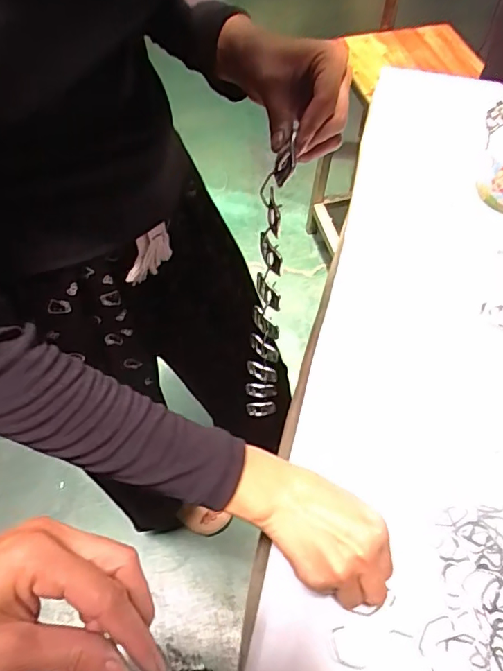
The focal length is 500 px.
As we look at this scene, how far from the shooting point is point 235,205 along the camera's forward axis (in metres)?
1.77

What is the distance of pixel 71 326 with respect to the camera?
1.583 feet

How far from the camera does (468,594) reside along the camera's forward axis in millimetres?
395

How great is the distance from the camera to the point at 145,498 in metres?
1.12

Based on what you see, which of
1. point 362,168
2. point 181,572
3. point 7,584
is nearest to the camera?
point 7,584

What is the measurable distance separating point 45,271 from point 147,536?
35.60 inches

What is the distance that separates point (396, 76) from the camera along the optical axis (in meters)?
0.78

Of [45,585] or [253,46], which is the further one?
[253,46]

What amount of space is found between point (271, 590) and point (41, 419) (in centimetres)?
22.4

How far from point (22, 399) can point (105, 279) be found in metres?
0.17

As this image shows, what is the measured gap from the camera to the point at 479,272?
562 millimetres

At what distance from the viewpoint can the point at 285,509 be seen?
354 mm

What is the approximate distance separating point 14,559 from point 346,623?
0.861ft

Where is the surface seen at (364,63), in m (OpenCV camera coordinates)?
(0.282, -0.682, 1.256)

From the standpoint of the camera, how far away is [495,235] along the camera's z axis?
59.6 centimetres

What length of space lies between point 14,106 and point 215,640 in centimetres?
104.3

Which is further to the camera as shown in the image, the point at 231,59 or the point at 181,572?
the point at 181,572

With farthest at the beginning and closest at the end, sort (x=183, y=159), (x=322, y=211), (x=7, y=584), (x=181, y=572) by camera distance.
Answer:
(x=322, y=211) → (x=181, y=572) → (x=183, y=159) → (x=7, y=584)

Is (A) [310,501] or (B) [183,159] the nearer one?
(A) [310,501]

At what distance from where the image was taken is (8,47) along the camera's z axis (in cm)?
27.6

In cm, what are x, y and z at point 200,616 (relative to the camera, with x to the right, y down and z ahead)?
(-10.6, 58.5, 105.9)

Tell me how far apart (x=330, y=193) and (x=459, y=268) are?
1.09m

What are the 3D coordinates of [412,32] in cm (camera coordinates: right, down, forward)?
(42.3, -79.4, 131.5)
